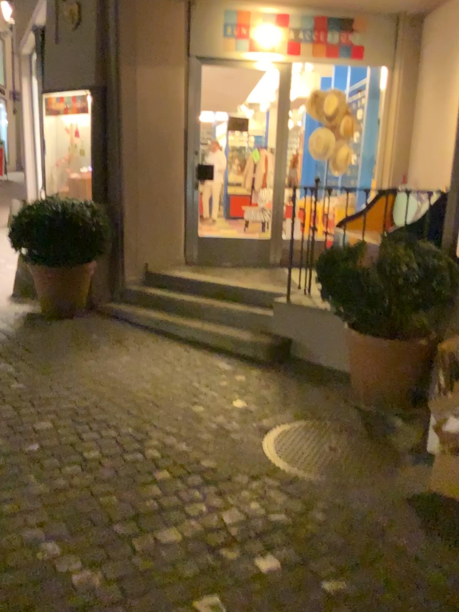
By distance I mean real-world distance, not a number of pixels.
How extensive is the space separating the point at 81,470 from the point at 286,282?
2.44 m

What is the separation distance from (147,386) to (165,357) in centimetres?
56

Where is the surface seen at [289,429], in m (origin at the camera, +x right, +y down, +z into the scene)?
(0.33, 0.69, 3.35)

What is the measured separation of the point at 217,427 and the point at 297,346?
136cm

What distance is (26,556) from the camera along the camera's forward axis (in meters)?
2.12

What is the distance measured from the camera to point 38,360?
403 centimetres

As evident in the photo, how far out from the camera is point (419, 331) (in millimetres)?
3617

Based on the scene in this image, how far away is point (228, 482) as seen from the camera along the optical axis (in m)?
2.75

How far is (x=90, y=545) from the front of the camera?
7.25ft

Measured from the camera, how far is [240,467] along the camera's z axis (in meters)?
2.89

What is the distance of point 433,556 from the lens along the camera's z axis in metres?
2.28

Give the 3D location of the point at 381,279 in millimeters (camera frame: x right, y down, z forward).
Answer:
(926, -159, 3702)

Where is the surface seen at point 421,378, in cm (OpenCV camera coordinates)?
(117, 44, 369)

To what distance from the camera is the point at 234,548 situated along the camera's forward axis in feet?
7.38

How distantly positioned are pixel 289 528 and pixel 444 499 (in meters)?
0.77

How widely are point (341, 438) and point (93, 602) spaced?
174 centimetres

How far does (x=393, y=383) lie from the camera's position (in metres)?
3.60

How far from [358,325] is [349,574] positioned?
5.87 ft
